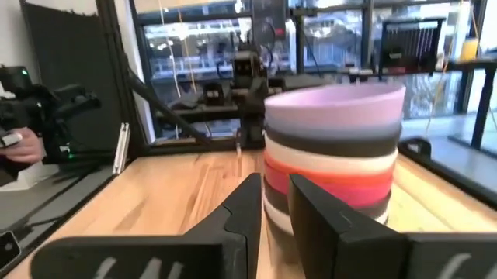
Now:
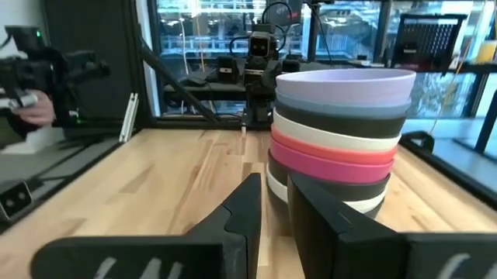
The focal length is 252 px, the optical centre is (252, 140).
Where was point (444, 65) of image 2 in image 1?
[430, 66]
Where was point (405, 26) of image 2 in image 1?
[388, 32]
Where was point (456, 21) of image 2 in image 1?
[436, 24]
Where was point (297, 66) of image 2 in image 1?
[283, 83]
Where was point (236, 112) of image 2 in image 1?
[231, 131]
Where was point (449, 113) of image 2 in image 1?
[441, 111]
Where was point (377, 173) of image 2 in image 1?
[377, 193]
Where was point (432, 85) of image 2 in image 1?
[421, 85]
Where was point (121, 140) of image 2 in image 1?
[115, 172]
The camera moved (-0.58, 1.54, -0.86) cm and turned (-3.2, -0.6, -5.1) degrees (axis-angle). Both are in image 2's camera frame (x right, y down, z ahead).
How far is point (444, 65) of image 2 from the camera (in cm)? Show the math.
Match in image 1: (430, 66)
Lens distortion: small
Without the rotation = (430, 66) rotated by (3.2, 0.6, 5.1) degrees = (444, 67)
Parallax in y = 67 - 65 = 2 px, too small to triangulate
Depth ≈ 218.0 cm
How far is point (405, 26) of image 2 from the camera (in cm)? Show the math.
Match in image 1: (388, 32)
Lens distortion: small
Without the rotation = (388, 32) rotated by (3.2, 0.6, 5.1) degrees = (405, 27)
Parallax in y = 27 - 26 = 1 px, too small to triangulate
Depth ≈ 208.4 cm
